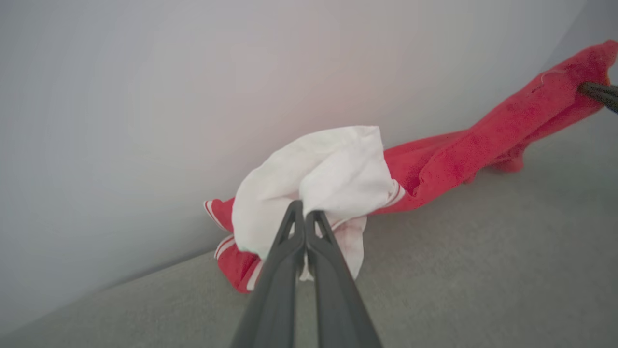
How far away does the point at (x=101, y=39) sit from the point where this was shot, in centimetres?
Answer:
17.3 centimetres
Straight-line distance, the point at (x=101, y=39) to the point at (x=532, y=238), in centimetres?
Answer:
41.8 centimetres
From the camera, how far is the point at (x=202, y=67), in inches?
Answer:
8.4 inches
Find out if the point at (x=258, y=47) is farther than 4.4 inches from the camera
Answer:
Yep
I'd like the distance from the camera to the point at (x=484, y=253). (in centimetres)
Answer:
21.7 centimetres
